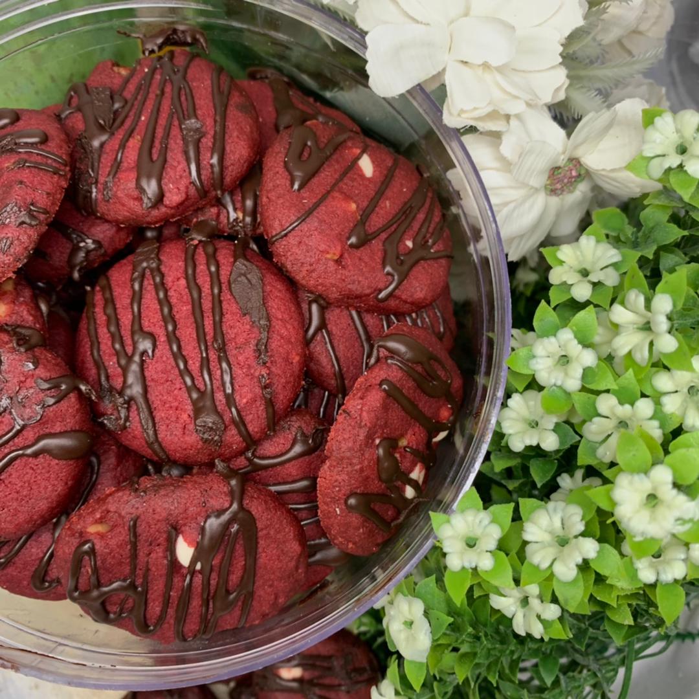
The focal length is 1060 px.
How far is the flower center located at [565, 177] from me, looking through this camera (inches)?
11.7
Based on this photo, what's the distance between the point at [245, 30] and the red velvet cookie located at [182, 556] (inches)?
6.2
Let me know whether the red velvet cookie located at [182, 556] is farther from the camera than 5 inches.
yes
Find the distance between the small white blossom located at [619, 424] and the camera. Measure in inches.
9.4
I want to know how far the white artificial flower located at [553, 171] is from the camera. Measure in inches.
11.7
What depth does the camera see the point at [672, 487] at (inches)?
8.8
Check whether the distance from the camera to the point at [211, 216] exceeds 16 inches.
no
Next, the distance between the small white blossom located at [619, 424] and the white artificial flower located at [553, 171]. Measure in inches.
3.5
